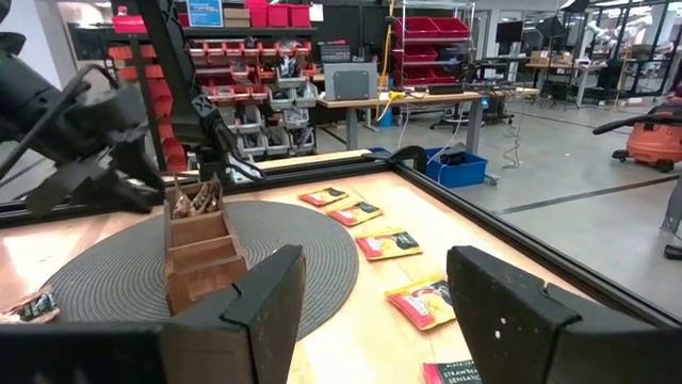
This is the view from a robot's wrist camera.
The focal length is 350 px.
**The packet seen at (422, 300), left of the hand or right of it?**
Right

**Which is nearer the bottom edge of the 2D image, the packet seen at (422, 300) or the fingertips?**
The packet seen at (422, 300)

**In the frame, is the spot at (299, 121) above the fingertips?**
Yes

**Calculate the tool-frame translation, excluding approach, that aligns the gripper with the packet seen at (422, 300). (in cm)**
Right 7.2 cm / down 17.6 cm

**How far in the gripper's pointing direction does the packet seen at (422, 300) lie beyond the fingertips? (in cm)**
About 20.2 cm

